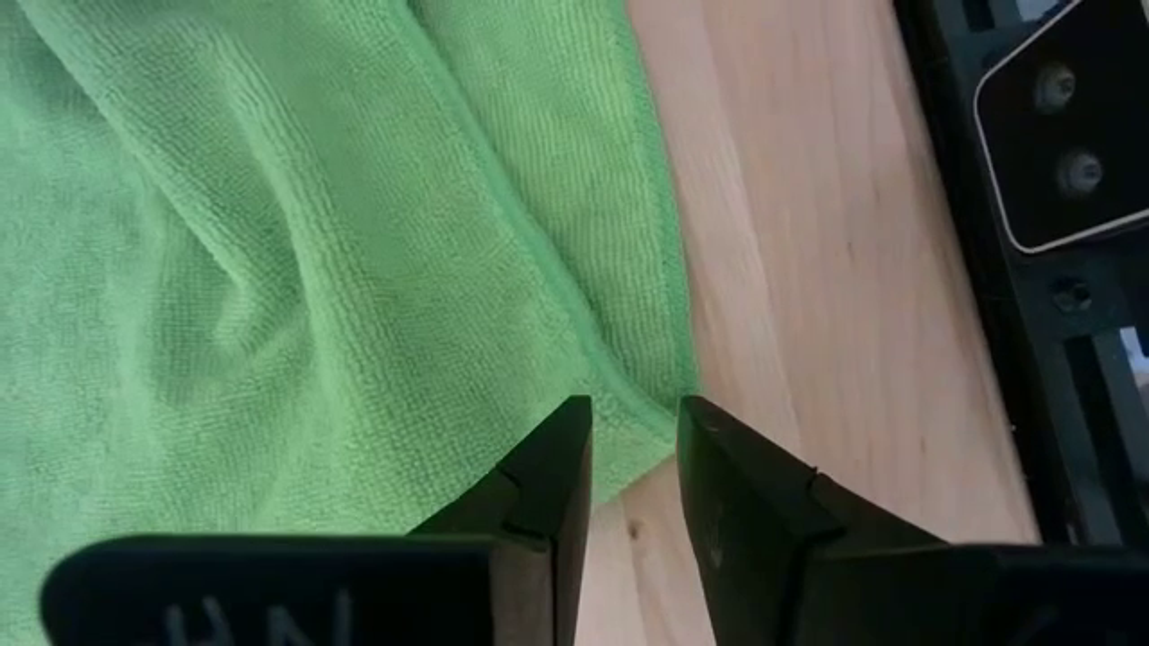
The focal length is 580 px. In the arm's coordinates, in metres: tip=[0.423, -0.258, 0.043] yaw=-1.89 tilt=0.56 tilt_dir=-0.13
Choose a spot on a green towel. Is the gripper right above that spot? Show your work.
Green towel: pixel (342, 253)
Where the gripper would land: (637, 434)
Offset right in the image ≈ -0.074 m
Offset up in the image ≈ 0.045 m
Image right, in the arm's axes = (cos(yaw), sin(yaw)) = (cos(-1.89), sin(-1.89)) = (-0.314, -0.949)
Image up, in the arm's axes = (-sin(yaw), cos(yaw)) = (0.949, -0.314)
Move = offset right × image right + offset up × image up = -0.074 × (-0.314, -0.949) + 0.045 × (0.949, -0.314) = (0.066, 0.056) m
Goal = tip + move = (0.423, -0.258) + (0.066, 0.056) = (0.489, -0.202) m
Length of the move = √(0.066² + 0.056²) = 0.087 m
Lined up (within 0.02 m)? 0.087 ≥ 0.02, so no
